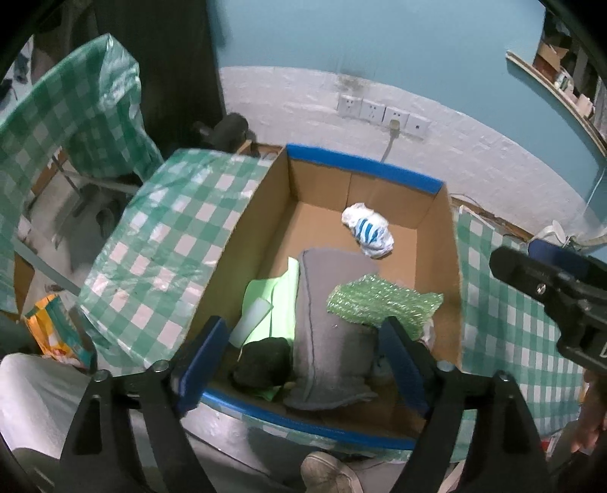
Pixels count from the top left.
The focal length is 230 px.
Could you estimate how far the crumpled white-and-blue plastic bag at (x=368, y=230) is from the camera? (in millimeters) approx. 292 millimeters
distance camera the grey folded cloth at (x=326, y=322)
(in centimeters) approx. 24.2 centimeters
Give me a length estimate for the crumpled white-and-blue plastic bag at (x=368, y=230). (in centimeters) approx. 9.1 centimeters
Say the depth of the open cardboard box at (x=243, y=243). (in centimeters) approx. 24.6 centimeters
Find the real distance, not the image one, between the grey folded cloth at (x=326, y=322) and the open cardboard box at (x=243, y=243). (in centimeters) approx. 12.4 centimeters
